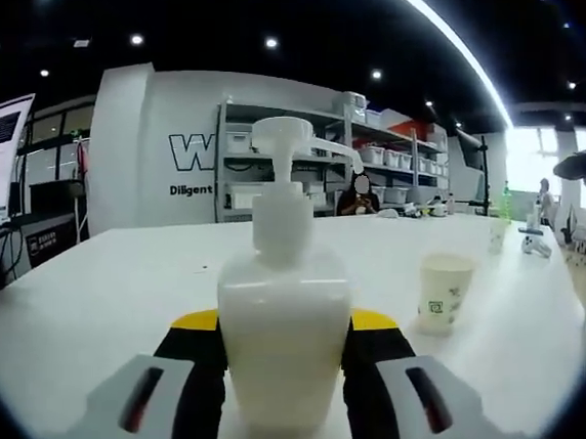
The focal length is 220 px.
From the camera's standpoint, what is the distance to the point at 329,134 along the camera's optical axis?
3404mm

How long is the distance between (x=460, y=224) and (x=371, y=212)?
4.536ft

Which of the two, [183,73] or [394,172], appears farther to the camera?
[394,172]

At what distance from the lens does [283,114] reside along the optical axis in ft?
8.12

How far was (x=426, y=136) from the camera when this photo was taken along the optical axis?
3.99m

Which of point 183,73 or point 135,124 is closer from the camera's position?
point 135,124

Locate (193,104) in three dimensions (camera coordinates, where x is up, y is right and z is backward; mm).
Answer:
(1561, -1348, -2424)

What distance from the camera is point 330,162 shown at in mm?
2779

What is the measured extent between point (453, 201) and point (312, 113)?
6.275ft

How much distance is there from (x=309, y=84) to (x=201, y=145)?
2.04 meters

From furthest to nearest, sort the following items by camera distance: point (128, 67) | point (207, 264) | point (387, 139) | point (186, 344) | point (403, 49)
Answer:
point (387, 139), point (403, 49), point (128, 67), point (207, 264), point (186, 344)

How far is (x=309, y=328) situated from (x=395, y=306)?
0.25 metres

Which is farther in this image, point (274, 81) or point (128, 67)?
point (274, 81)

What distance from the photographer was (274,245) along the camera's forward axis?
9.6 cm

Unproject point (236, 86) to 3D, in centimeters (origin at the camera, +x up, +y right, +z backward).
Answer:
(192.0, -80.6, -262.6)

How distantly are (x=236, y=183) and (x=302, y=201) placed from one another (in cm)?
253.6

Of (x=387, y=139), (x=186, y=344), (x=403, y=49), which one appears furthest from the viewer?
(x=387, y=139)

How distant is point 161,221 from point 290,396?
117.42 inches

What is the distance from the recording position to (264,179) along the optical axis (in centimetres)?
305.0

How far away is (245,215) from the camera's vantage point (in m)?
2.71

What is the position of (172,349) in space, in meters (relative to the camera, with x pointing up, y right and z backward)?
(-0.054, -0.049, -0.067)

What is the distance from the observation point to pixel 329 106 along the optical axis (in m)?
3.31

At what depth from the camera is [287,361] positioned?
0.288ft
